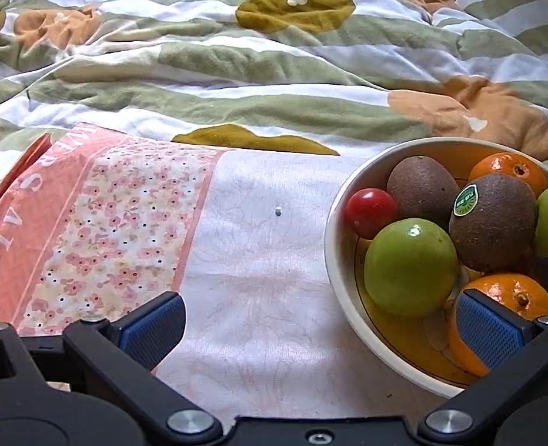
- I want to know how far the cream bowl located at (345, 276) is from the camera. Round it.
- 24 cm
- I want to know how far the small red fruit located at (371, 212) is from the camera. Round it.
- 26 cm
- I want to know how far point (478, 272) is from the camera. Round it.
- 23 cm
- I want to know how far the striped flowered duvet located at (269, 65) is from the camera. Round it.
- 74 cm
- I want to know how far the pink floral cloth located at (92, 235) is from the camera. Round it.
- 31 cm
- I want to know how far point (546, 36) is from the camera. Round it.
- 80 cm
